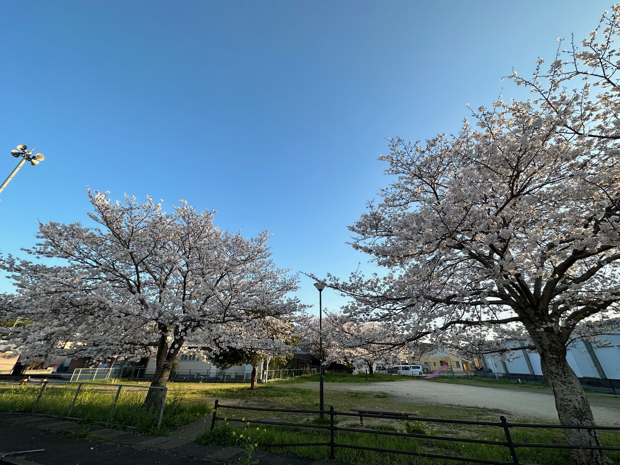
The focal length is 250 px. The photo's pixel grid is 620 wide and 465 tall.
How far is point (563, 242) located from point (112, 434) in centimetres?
1349

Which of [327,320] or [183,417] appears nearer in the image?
[183,417]

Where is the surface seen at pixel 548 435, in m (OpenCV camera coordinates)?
(7.60, 6.47, 8.11)

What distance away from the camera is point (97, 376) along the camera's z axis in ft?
74.9

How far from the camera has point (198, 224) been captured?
36.8 ft

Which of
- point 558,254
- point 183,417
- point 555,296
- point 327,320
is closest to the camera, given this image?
point 558,254

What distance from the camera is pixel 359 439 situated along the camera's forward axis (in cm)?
687

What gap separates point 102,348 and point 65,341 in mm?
1411

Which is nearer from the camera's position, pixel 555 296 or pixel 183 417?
pixel 555 296

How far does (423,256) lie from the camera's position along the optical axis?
308 inches

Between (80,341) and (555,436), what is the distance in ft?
54.2

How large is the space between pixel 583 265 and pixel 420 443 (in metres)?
7.43

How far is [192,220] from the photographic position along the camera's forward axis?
1120 cm

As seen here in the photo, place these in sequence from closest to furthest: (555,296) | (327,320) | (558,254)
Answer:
1. (558,254)
2. (555,296)
3. (327,320)

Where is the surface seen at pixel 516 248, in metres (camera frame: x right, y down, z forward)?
(5.88, 0.46, 7.24)

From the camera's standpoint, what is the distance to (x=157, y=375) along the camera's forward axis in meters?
10.1

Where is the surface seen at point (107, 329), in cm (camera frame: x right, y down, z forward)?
(-852, 408, 1072)

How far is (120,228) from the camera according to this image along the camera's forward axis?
972cm

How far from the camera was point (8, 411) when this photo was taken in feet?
32.3

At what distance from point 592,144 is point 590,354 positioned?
28959mm

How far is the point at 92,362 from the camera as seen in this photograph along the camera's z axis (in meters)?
10.7

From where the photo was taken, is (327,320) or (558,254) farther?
(327,320)

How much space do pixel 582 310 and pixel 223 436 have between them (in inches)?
398
